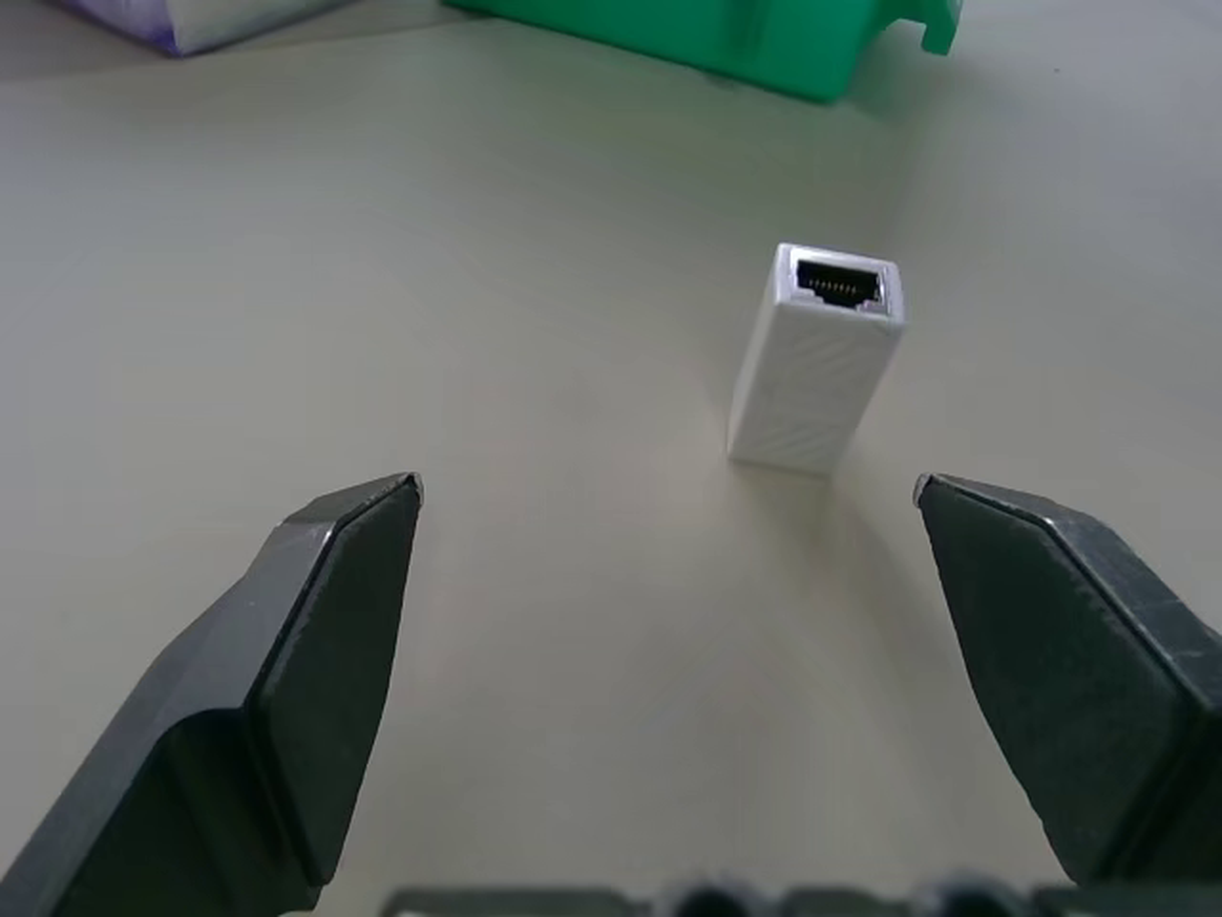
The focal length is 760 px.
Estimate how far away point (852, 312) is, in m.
0.115
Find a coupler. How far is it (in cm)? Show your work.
Pixel: (818, 360)
Edges: (786, 469), (850, 255)
Size in the image = √((850 - 786)² + (469 - 255)²) = 223 px
Physical size ≈ 3.9 cm
Depth = focal length × physical size / size in the image = 760 × 3.9 / 223 = 13.3 cm
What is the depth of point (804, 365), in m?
0.123
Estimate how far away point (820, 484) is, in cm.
13.6
